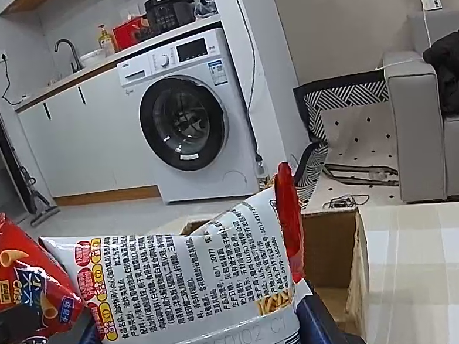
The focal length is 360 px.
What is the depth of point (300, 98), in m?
2.104
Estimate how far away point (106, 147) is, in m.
2.410
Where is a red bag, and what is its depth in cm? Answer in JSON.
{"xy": [17, 271], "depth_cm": 14.9}
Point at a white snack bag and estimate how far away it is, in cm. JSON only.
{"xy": [196, 323], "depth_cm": 10.1}
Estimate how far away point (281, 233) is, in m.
0.109
